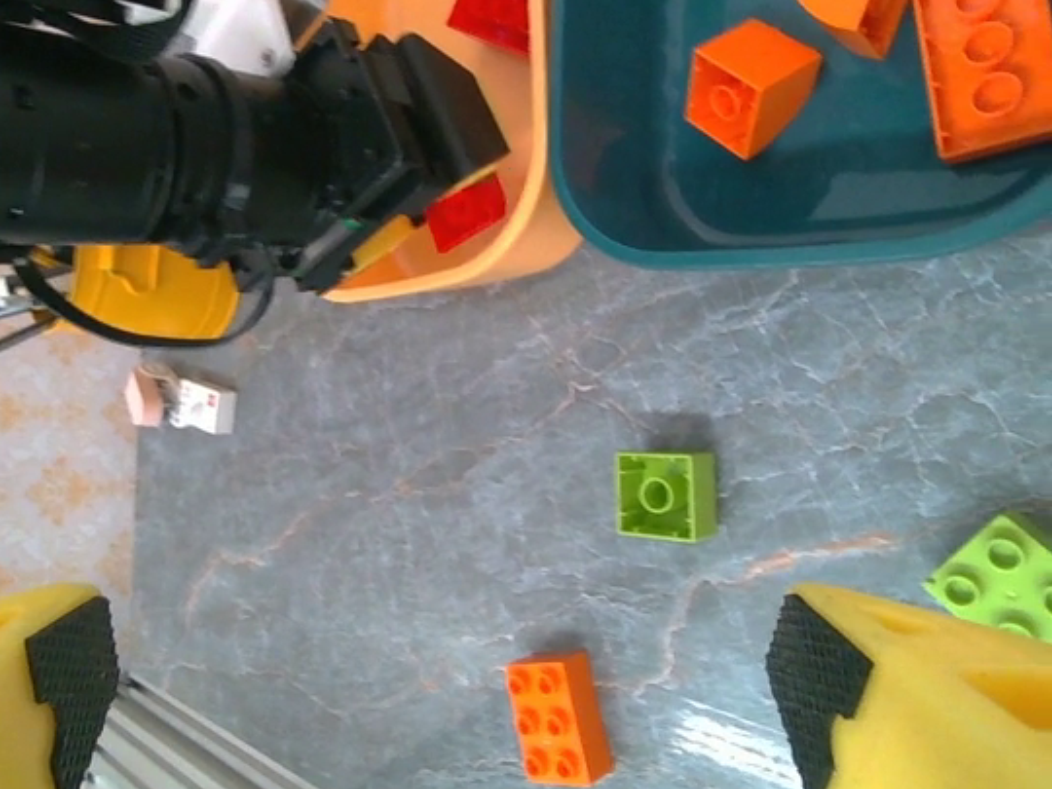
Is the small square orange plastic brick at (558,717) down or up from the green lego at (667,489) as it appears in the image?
down
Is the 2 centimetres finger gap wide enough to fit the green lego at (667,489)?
no
